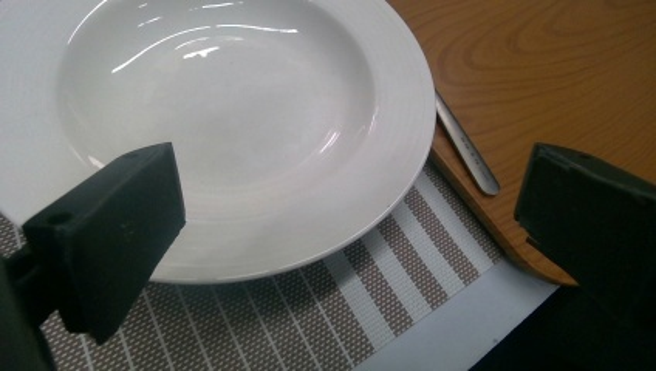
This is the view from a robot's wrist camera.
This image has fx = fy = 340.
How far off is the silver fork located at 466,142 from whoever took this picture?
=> 0.202 metres.
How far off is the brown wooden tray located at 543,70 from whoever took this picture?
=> 0.248 metres.
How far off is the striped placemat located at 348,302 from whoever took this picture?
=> 0.156 metres.
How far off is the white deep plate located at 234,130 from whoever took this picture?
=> 0.180 metres.
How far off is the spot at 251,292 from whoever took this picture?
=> 0.150 metres.
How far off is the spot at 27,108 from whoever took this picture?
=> 0.141 metres.
